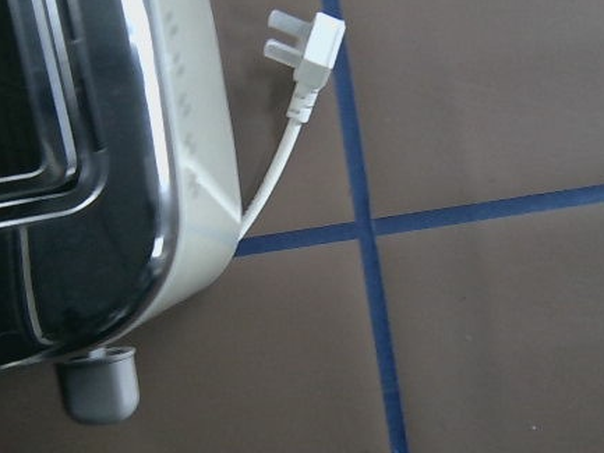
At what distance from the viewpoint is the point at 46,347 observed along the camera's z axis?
185mm

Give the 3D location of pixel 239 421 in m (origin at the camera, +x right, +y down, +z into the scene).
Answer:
(-0.036, 0.111, 0.365)

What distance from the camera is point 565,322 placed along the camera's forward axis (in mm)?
360

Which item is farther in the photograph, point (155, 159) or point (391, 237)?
point (391, 237)

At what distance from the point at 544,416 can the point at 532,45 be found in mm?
207

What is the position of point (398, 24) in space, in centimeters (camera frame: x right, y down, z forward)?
(5.3, -11.0, 36.2)

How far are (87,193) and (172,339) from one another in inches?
7.81

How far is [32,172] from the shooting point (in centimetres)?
18.4

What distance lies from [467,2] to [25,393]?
1.084 ft

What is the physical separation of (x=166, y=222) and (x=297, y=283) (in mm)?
186

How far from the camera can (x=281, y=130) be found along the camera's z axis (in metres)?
0.363

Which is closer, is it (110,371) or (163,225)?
(163,225)

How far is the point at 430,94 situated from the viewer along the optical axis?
362mm

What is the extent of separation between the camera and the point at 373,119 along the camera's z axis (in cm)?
36.2

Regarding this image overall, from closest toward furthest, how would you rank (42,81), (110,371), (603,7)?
(42,81), (110,371), (603,7)

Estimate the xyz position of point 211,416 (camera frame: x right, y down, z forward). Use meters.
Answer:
(-0.052, 0.108, 0.365)

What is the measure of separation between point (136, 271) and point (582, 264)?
0.270 m

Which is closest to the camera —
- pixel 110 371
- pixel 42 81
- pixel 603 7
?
pixel 42 81

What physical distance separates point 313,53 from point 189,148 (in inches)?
5.57

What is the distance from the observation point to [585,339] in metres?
0.360

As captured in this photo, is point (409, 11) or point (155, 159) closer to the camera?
point (155, 159)

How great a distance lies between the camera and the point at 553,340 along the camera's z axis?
36.0 centimetres

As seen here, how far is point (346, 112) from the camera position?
363 mm
